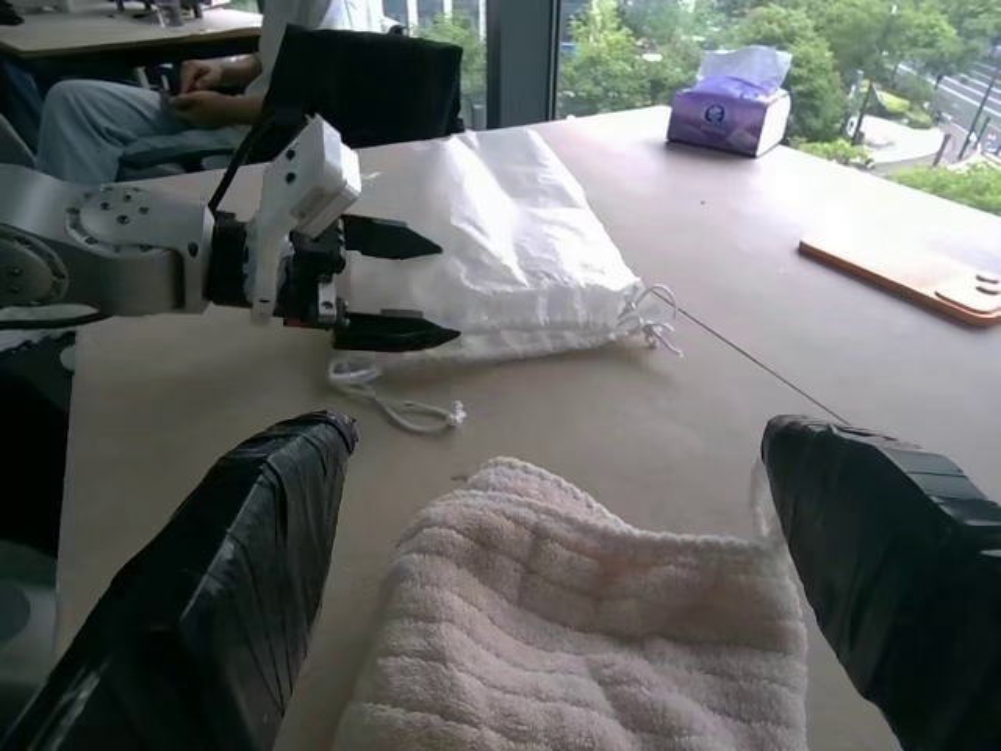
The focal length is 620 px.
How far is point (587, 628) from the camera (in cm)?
20.5
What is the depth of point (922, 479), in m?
0.068
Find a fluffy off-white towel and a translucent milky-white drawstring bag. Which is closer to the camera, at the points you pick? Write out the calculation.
Fluffy off-white towel: pixel (548, 625), depth ≈ 20.5 cm
Translucent milky-white drawstring bag: pixel (529, 277), depth ≈ 39.2 cm
Depths: 20.5 < 39.2
Answer: fluffy off-white towel
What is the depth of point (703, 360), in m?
0.373
